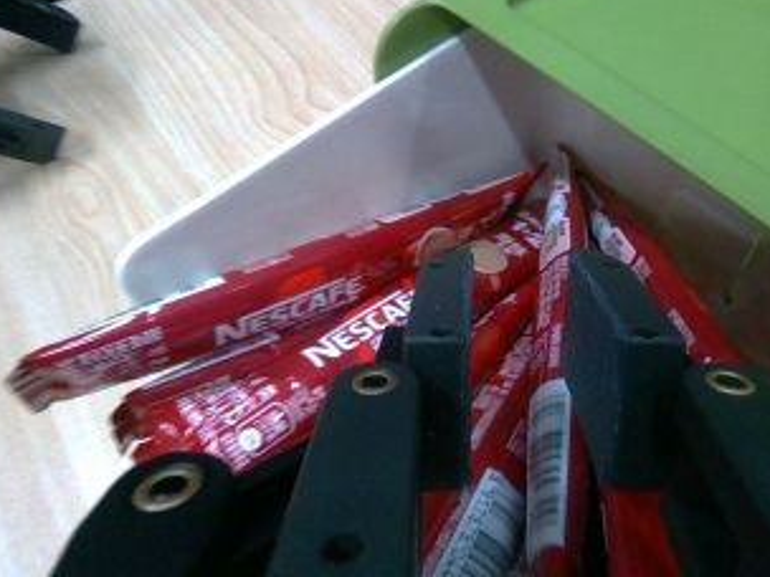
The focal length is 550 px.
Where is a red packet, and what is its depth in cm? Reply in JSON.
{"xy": [277, 292], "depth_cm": 12.8}
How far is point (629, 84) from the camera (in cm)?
10.6
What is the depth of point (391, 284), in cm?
15.3
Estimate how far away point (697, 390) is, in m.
0.068
